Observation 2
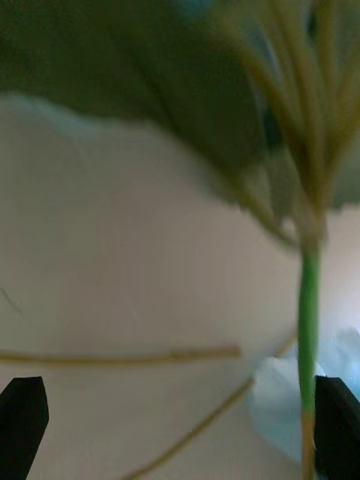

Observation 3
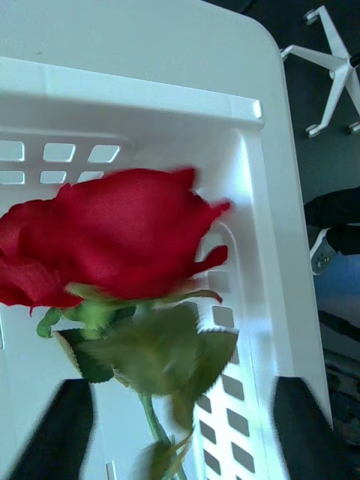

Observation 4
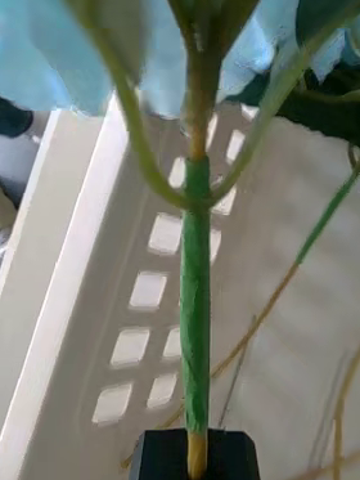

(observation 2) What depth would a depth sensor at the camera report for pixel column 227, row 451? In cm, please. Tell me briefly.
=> Approximately 16.4 centimeters.
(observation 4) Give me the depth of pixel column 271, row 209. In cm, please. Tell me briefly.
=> Approximately 26.5 centimeters.
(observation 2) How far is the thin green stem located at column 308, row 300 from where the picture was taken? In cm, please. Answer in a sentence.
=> It's about 13.4 centimeters away.
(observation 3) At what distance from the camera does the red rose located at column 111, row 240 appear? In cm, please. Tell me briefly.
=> 12.6 centimeters from the camera.
